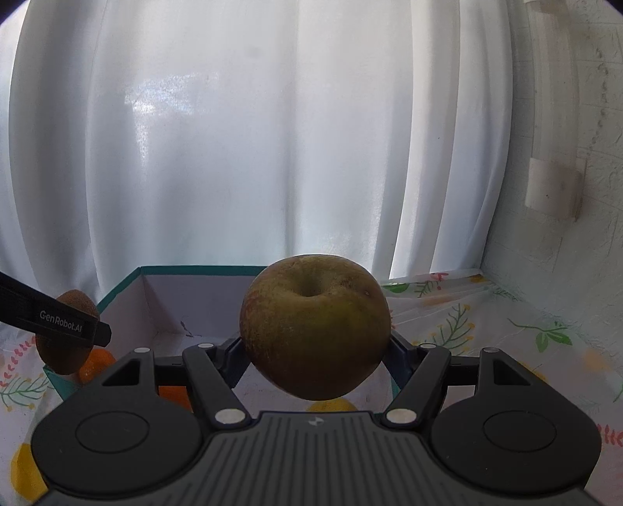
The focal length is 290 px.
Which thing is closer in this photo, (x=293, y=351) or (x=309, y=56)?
(x=293, y=351)

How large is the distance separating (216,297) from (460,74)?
53.2 cm

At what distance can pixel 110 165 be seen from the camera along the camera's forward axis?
305mm

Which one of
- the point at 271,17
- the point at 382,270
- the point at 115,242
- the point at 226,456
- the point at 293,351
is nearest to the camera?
the point at 226,456

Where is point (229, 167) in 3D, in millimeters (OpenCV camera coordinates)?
(-116, -130, 367)

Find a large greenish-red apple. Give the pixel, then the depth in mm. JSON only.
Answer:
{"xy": [314, 327], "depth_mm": 95}

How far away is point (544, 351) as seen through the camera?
32.4 cm

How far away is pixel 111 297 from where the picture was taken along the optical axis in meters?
0.267

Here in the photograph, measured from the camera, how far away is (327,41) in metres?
0.309

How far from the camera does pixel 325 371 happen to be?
9.5 cm

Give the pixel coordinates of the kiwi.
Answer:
(65,354)

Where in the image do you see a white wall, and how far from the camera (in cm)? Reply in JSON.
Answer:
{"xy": [565, 253], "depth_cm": 35.9}

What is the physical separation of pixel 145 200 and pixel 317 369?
0.372m

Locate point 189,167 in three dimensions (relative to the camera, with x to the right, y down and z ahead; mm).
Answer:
(-171, -129, 354)

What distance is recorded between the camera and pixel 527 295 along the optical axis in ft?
1.472

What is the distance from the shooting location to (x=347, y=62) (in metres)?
0.327

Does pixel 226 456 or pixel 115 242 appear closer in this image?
pixel 226 456

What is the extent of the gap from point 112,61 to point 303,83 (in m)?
0.269

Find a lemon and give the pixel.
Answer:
(331, 406)

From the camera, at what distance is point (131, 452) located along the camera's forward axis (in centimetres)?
3.8

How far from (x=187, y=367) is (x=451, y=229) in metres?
0.533
